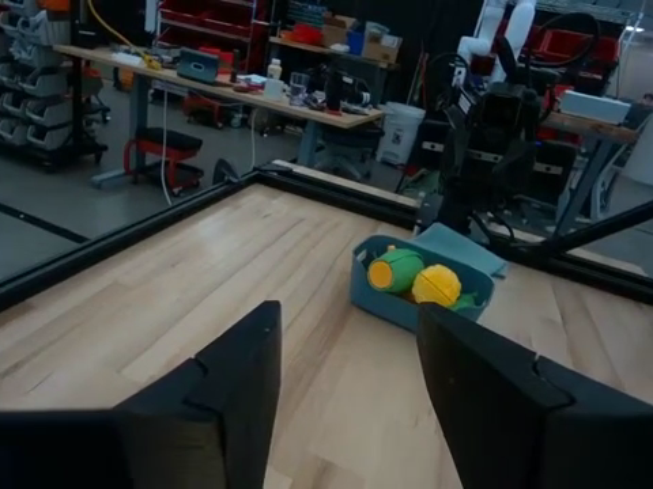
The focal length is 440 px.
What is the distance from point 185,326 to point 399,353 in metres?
0.214

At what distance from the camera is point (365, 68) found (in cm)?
390.2

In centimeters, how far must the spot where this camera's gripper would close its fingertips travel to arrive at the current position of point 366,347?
35.1

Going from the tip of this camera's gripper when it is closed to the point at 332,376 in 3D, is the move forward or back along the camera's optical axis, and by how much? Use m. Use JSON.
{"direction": "forward", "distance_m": 0.288}

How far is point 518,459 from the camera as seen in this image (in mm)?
65

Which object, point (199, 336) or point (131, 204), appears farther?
point (131, 204)

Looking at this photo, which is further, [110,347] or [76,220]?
[76,220]

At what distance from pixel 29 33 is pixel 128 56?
551 mm

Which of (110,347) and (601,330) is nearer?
(110,347)

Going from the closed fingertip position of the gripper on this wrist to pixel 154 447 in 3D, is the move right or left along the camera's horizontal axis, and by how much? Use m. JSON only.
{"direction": "left", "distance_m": 0.022}

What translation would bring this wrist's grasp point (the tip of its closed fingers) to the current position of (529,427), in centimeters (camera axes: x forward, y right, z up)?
(-4.7, 2.2, -0.6)

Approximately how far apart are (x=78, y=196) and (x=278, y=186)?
2.186m

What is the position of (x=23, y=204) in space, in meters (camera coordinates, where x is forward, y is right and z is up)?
(2.295, -1.631, 0.216)

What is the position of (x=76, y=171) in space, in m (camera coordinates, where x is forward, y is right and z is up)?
(2.854, -1.660, 0.484)

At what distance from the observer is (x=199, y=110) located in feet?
12.721

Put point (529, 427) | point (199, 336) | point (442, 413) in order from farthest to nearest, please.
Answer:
1. point (199, 336)
2. point (442, 413)
3. point (529, 427)

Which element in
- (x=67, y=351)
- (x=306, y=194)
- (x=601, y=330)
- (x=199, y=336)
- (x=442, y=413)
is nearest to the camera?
(x=442, y=413)

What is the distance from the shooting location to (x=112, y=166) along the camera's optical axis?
3.007m

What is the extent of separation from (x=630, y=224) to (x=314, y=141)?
1.874m

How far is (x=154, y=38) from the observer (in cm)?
273.1

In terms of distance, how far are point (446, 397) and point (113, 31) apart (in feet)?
9.753

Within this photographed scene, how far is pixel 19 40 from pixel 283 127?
78.29 inches

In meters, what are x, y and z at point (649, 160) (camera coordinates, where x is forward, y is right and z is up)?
(4.019, 2.889, 0.749)

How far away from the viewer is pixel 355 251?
0.523 metres

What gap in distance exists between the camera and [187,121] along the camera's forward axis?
384.0 centimetres

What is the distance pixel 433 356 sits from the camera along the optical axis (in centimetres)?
9.6

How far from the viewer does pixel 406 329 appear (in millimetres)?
491
